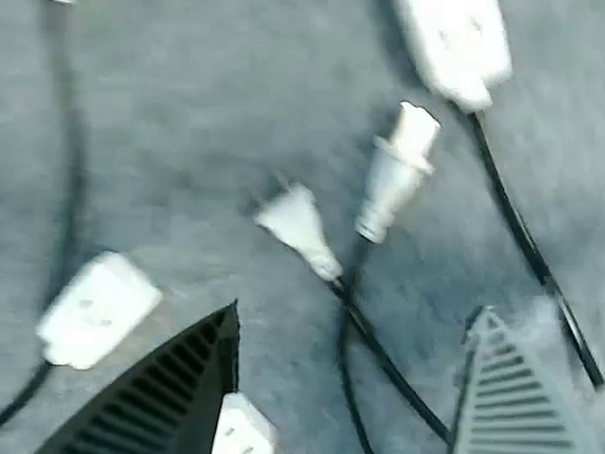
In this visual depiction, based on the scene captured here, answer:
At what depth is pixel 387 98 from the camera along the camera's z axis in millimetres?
238

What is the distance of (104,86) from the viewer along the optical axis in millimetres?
243

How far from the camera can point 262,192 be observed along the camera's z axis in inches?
9.64

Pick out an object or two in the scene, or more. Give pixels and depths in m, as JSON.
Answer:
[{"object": "round-bodied white plug", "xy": [394, 173], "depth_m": 0.239}, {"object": "long white outlet socket", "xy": [449, 20], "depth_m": 0.231}, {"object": "small white socket block", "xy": [238, 444], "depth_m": 0.254}, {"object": "tapered white two-prong plug", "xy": [300, 226], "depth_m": 0.245}, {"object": "grey felt-covered desk", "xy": [184, 100], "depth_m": 0.243}]

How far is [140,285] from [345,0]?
0.496 ft

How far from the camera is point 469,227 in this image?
240 millimetres

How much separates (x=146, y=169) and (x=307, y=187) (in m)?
0.07

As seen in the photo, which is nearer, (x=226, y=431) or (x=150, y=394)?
(x=150, y=394)

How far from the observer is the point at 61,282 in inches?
9.97

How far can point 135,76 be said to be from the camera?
0.24m

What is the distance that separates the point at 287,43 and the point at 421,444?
0.608 feet

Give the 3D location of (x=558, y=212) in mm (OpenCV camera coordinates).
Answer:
(105, -6, 237)

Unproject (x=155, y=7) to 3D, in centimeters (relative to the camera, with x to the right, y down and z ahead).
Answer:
(-6.3, -9.4, 24.0)

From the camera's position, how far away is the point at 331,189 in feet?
0.80

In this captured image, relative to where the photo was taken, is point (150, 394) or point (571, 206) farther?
point (571, 206)

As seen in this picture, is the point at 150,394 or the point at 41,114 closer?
the point at 150,394

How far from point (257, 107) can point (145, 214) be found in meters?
0.07

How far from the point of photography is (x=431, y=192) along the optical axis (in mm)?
239
